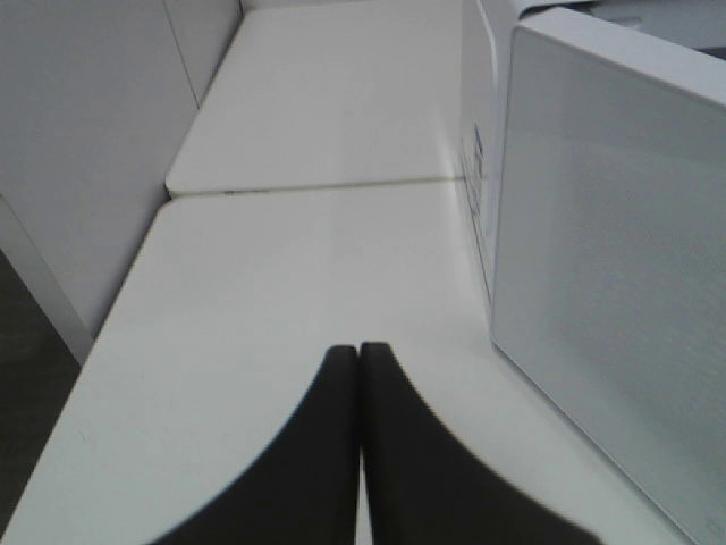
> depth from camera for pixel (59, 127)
Pixel (59, 127) sits about 50.8 centimeters away.
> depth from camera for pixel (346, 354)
Pixel (346, 354) sits about 11.1 centimeters away.
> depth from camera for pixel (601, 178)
Pixel (601, 178) sits about 27.9 centimeters away.
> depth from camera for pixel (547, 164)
Pixel (547, 164) sits about 31.1 centimeters away.
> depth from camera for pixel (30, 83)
Pixel (30, 83) sits about 47.0 centimeters away.
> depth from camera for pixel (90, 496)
Pixel (90, 496) sits about 40.1 centimeters away.
